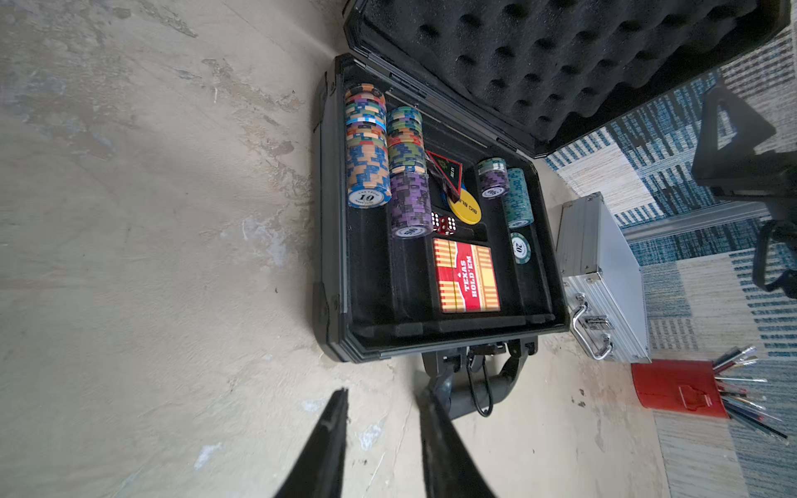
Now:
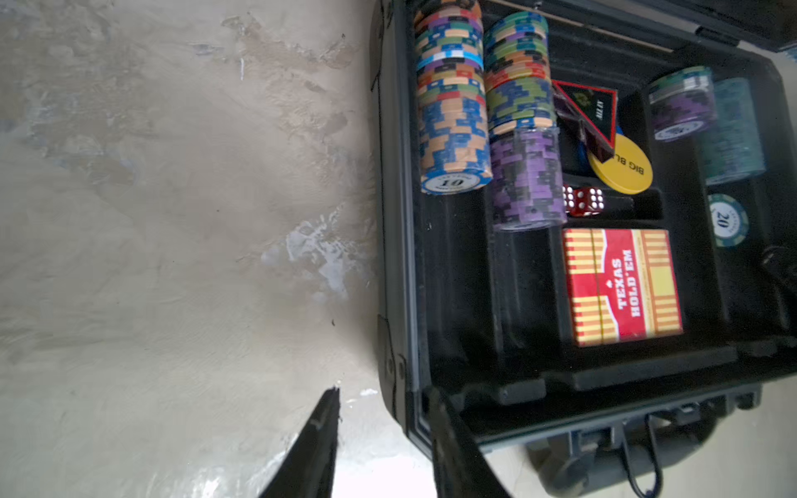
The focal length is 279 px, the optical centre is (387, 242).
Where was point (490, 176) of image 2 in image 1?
[389, 195]
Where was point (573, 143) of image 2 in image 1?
[439, 191]
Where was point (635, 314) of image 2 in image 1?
[474, 295]
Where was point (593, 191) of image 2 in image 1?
[449, 218]
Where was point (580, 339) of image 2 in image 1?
[444, 307]
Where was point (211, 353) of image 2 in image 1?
[170, 306]
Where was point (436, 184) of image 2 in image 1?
[356, 198]
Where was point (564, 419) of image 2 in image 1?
[432, 343]
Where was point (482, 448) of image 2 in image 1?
on the gripper
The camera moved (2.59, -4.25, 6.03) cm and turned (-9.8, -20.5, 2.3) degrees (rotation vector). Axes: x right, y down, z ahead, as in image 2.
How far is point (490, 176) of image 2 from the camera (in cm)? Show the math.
In image 1: (389, 195)
Lens distortion: small
Without the rotation = (389, 195) rotated by (9.8, 20.5, -2.3) degrees = (493, 136)
Parallax in y = 136 - 176 = -40 px
Pixels from centre = 136 - 242 = -106 px
Depth = (focal length · move down - pixels from centre · move ahead) / parallax = (279 · (-4.25) - (-106) · 6.03) / (-40) = (-1185.75 - (-639.18)) / (-40) = -546.57 / (-40) = 13.7 cm
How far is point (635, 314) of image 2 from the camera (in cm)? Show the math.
In image 1: (474, 295)
Lens distortion: small
Without the rotation = (474, 295) rotated by (9.8, 20.5, -2.3) degrees = (602, 246)
Parallax in y = 246 - 314 = -68 px
Pixels from centre = 246 - 242 = 4 px
Depth = (focal length · move down - pixels from centre · move ahead) / parallax = (279 · (-4.25) - 4 · 6.03) / (-68) = (-1185.75 - 24.12) / (-68) = -1209.87 / (-68) = 17.8 cm
